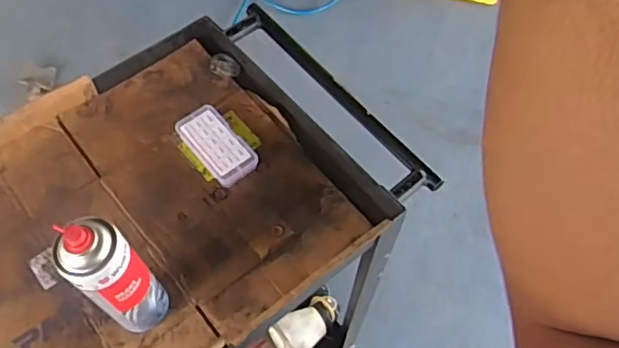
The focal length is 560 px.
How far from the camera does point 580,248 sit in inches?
7.20

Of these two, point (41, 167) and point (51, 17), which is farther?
point (51, 17)

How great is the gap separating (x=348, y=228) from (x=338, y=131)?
0.155 m

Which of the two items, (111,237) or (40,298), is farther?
(40,298)

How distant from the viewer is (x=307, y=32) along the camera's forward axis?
1.902 metres

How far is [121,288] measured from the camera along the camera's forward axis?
0.581 metres

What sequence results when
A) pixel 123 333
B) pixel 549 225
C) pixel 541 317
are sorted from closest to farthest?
pixel 549 225
pixel 541 317
pixel 123 333

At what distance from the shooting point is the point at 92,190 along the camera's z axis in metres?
0.785

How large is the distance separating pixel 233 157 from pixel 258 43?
232mm

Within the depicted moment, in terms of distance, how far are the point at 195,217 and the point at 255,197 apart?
87 millimetres

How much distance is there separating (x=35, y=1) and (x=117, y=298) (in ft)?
6.308

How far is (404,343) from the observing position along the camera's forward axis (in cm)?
138.0

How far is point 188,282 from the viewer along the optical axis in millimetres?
719

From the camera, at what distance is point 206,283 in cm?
72.0

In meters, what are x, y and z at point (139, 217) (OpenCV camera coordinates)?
(-0.231, 0.059, 0.763)

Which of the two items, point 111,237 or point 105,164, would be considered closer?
point 111,237

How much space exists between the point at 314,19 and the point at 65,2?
3.091 ft

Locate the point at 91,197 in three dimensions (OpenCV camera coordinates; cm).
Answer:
(-30.3, 3.3, 77.9)

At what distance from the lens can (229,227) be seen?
760 millimetres

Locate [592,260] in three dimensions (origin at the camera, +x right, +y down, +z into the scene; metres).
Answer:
(0.091, 0.028, 0.180)

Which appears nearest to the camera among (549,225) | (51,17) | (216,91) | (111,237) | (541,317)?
(549,225)

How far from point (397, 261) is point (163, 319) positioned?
33.72 inches

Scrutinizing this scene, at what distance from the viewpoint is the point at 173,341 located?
2.244 feet
